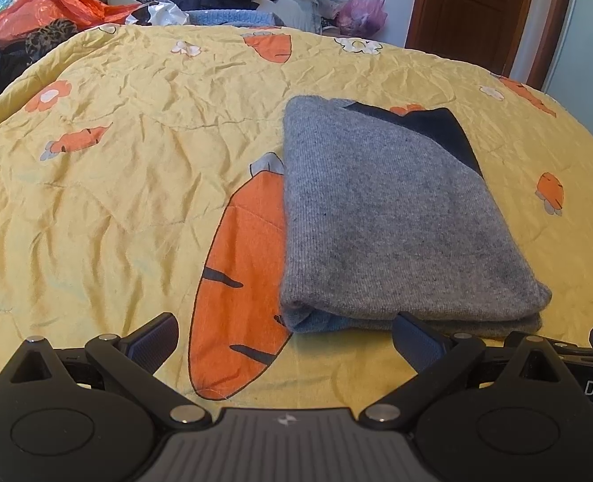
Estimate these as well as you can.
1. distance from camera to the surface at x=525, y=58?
70.9 inches
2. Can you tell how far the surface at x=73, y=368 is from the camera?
3.1 inches
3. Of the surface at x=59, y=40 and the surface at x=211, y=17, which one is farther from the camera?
The surface at x=211, y=17
